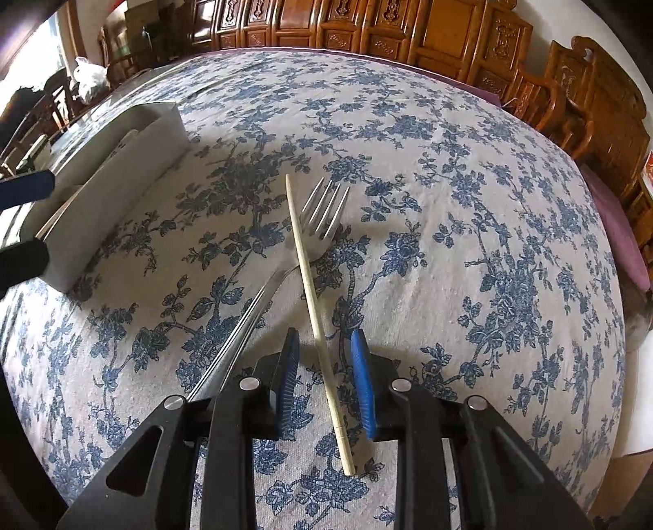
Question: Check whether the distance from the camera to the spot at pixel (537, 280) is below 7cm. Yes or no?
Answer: no

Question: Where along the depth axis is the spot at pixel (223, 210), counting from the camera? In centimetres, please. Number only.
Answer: 17.1

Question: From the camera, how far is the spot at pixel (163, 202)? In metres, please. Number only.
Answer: 0.176

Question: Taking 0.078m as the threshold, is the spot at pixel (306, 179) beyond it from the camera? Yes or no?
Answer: yes

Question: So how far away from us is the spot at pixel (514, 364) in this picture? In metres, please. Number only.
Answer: 0.122

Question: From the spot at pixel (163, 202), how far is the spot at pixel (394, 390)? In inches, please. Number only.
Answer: 8.5

